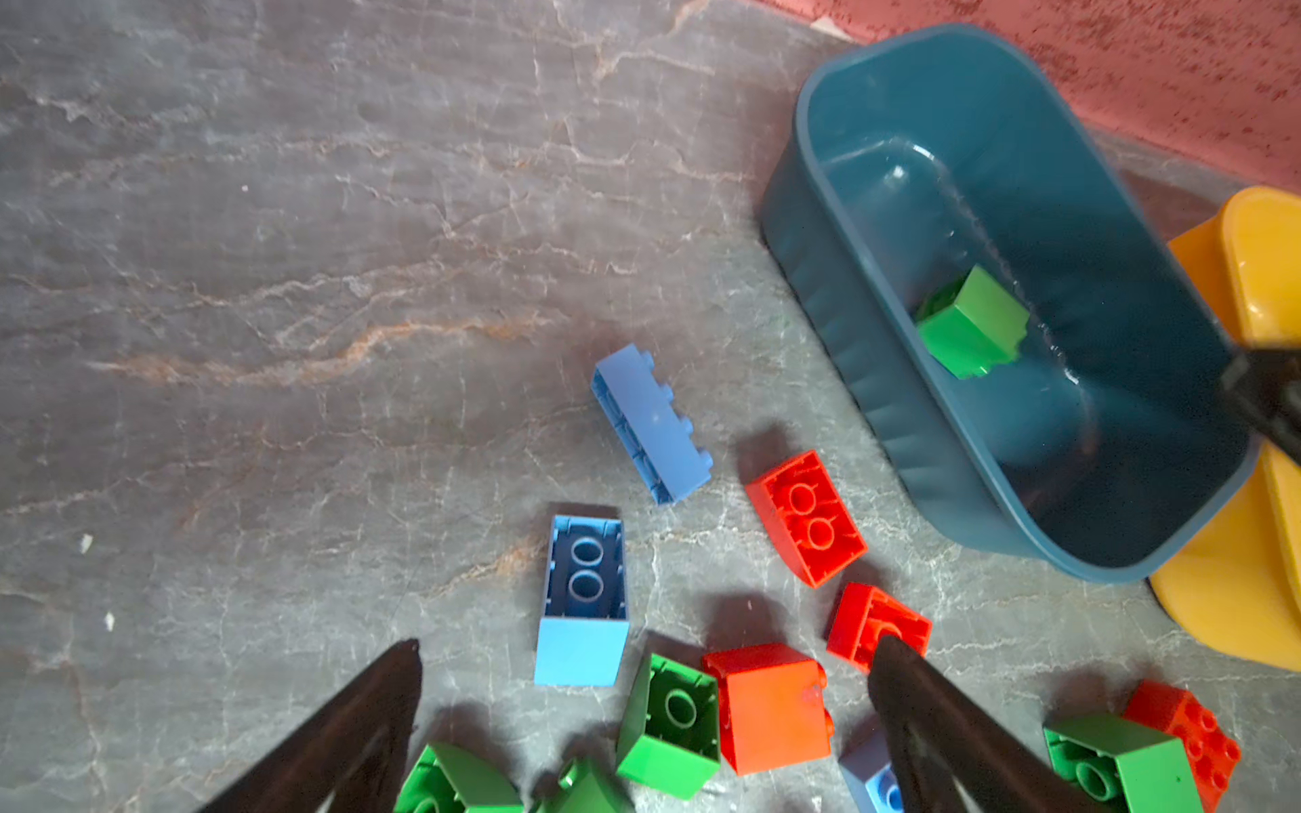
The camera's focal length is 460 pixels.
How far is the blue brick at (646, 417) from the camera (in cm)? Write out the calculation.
True size: about 6.3 cm
Endpoints: (610, 355), (691, 492)
Size in the image = sqrt((691 - 610)^2 + (492 - 355)^2) = 159 px
Distance from the camera = focal length * true size / size in the image = 460 * 6.3 / 159 = 18.2 cm
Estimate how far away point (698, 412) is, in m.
0.231
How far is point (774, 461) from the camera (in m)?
0.233
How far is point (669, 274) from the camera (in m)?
0.246
